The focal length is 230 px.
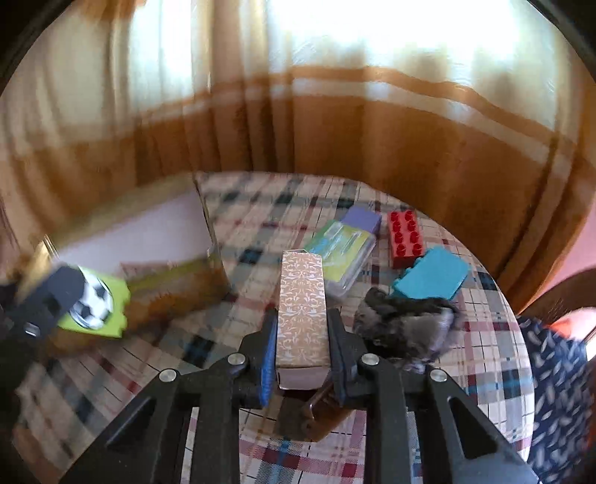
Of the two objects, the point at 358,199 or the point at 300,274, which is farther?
the point at 358,199

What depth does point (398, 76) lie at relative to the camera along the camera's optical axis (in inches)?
10.79

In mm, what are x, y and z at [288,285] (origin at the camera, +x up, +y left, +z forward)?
(-16, 6, 128)

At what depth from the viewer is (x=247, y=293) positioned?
0.639ft

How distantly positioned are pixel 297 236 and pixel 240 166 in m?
0.446

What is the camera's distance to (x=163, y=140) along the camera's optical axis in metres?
0.785

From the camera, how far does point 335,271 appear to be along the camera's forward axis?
0.578 feet

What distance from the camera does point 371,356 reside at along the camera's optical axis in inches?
3.02

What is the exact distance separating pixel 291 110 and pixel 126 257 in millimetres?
429

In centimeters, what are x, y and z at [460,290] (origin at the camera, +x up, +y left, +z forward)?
(-3.1, -14.8, 17.2)

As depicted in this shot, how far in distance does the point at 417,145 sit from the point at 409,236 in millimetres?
268

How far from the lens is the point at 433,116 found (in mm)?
295

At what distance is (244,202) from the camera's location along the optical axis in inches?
12.06

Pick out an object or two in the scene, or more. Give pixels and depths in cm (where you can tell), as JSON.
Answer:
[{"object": "plaid table", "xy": [261, 223], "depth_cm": 27.0}, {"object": "long tan patterned box", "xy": [303, 317], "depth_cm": 11.0}, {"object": "red brick", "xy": [404, 238], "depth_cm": 20.7}, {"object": "purple block", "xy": [361, 220], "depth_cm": 23.4}, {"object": "tray", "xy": [211, 240]}, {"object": "teal block", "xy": [432, 274], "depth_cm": 15.5}]

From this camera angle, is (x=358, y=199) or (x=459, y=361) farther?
(x=358, y=199)

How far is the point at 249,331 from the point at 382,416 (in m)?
0.133

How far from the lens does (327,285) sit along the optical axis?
17.1 centimetres

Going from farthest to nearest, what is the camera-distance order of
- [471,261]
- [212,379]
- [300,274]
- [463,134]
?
[463,134], [471,261], [300,274], [212,379]
